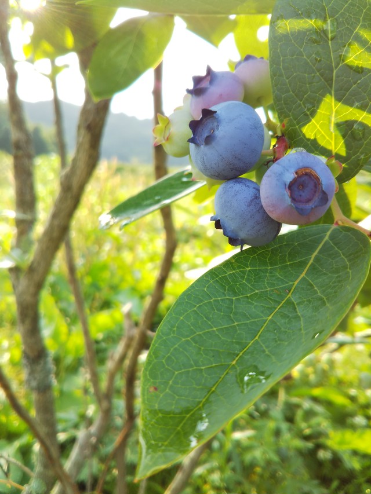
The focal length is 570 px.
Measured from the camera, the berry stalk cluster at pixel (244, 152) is 10.0 centimetres away.
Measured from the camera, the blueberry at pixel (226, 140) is 9.9 centimetres away.
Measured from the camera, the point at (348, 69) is 10.3 centimetres away.
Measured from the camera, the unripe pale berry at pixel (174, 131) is 11.1 centimetres away.
